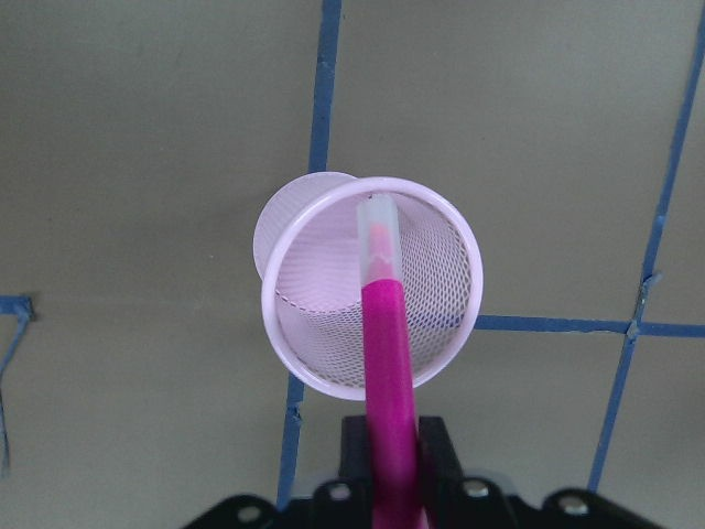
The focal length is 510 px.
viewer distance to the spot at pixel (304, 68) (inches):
10
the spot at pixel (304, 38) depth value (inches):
10
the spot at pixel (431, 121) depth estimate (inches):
11
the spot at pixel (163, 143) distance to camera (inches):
10
